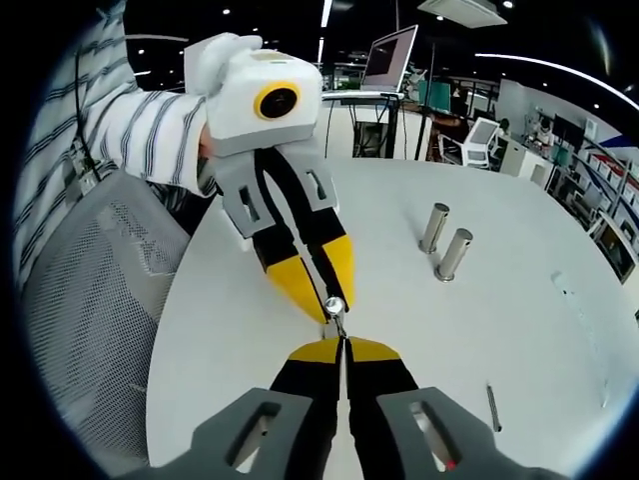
sensor-to-surface at 184,109 distance - 133 mm
sensor-to-surface at 252,257 distance - 244 mm
sensor-to-surface at 340,257 distance - 135 mm
sensor-to-surface at 236,222 distance - 118 mm
sensor-to-surface at 265,299 distance - 200 mm
sensor-to-surface at 352,179 distance - 406 mm
